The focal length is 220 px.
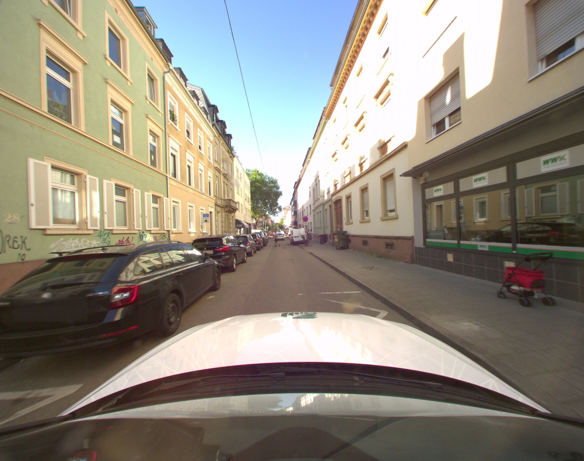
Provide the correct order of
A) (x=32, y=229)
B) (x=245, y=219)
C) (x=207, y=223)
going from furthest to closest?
1. (x=245, y=219)
2. (x=207, y=223)
3. (x=32, y=229)

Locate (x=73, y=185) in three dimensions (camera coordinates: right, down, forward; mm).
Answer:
(-7538, -1458, 7405)

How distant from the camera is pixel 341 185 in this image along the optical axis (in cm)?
1744

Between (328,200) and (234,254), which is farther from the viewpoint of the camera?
(328,200)

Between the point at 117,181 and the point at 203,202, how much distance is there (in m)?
10.3

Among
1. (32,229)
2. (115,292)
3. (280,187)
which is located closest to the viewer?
(115,292)

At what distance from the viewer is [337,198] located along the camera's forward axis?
18.4 m

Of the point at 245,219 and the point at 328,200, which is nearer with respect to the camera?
the point at 328,200

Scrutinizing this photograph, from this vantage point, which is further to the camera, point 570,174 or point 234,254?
point 234,254

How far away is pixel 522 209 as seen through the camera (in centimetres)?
837

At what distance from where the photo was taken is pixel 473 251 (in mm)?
5734

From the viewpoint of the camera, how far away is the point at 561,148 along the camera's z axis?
3866 millimetres

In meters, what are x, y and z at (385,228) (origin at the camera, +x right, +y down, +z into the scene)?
(4.25, -0.05, 10.37)

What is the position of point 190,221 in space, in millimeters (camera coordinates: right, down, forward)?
(-8162, -560, 16898)

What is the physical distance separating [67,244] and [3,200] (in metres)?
1.91

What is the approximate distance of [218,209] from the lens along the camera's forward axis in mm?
23837

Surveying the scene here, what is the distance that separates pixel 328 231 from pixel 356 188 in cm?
904

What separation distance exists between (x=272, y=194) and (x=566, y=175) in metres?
66.8

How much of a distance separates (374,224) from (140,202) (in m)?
11.7

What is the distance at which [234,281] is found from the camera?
7.29 m

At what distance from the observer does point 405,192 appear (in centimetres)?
861

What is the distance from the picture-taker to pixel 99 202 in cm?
800

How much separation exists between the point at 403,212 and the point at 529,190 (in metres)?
4.71
